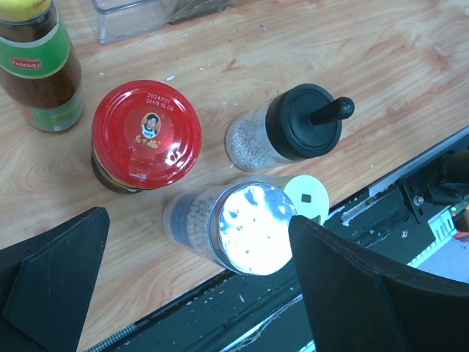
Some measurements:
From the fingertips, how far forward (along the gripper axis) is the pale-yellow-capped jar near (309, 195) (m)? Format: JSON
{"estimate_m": 0.073}
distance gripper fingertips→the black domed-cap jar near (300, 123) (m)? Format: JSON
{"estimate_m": 0.147}
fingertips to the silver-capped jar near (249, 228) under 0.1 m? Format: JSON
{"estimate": true}
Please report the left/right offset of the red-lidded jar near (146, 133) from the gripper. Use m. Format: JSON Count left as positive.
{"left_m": 0.030}
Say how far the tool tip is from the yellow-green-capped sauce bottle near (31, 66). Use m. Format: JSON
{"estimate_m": 0.118}
